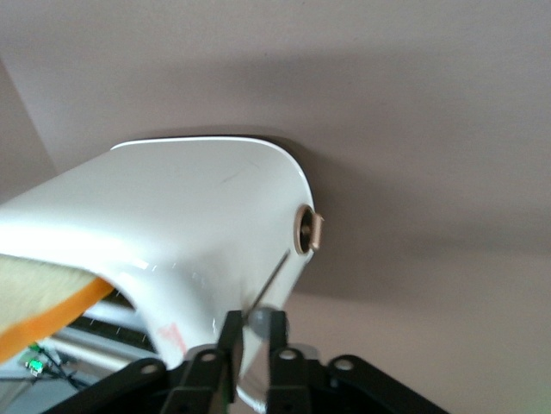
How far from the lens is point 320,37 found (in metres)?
0.225

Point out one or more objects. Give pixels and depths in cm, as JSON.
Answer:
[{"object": "small grey toaster button", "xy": [263, 316], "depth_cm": 17.3}, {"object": "round dial", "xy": [307, 234], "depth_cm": 25.5}]

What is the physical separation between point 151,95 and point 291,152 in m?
0.141

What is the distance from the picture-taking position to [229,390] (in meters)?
0.119

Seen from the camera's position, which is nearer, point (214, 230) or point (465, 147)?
point (214, 230)

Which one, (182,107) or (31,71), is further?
(31,71)

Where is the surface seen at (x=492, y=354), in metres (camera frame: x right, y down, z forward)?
(0.197, 0.135, 0.304)

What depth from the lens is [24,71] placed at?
0.344 metres

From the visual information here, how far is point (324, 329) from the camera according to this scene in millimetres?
374

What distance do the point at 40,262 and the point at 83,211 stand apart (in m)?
0.046

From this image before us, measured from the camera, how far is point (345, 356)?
10.8 cm

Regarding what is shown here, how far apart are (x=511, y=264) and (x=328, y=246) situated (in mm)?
146

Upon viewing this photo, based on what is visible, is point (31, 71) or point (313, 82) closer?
point (313, 82)

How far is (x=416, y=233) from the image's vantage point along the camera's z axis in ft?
0.892

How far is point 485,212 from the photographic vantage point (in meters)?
0.243

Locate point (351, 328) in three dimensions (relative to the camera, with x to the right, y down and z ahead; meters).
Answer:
(0.078, 0.129, 0.356)

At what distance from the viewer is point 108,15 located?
0.906ft

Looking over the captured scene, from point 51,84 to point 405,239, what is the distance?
0.381m
